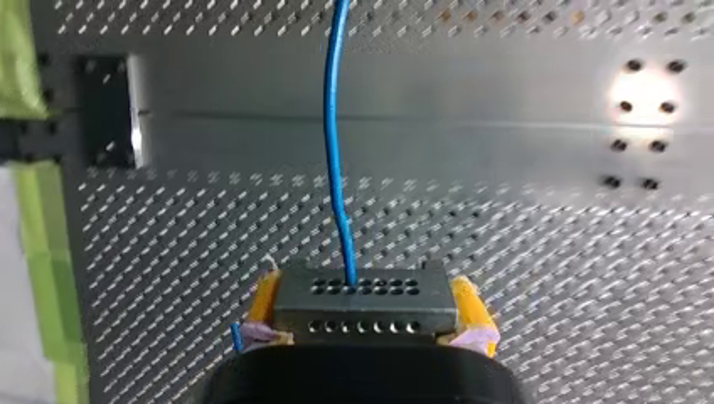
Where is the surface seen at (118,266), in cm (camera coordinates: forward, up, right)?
(50.6, -5.0, -23.9)

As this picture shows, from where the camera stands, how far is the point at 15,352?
0.556 metres

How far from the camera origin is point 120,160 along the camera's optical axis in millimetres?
468

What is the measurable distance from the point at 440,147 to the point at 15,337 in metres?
0.495

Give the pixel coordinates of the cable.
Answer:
(332, 127)

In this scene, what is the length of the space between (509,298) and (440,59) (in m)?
0.218

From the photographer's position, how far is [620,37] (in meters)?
0.387

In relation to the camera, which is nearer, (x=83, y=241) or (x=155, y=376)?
(x=83, y=241)

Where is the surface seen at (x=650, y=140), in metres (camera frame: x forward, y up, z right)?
(0.404, 0.060, 0.232)

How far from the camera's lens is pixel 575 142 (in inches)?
16.26

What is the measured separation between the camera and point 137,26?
43.7cm

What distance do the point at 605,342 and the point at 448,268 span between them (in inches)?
6.10

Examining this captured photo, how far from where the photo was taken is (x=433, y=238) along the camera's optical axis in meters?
0.453

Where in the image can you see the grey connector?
(366,298)

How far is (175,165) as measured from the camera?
468 mm

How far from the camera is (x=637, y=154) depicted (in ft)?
1.341

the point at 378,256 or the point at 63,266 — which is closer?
the point at 378,256

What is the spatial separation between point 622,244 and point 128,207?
448mm

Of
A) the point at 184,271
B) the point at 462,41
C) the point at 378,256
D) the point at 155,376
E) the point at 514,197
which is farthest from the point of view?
the point at 155,376
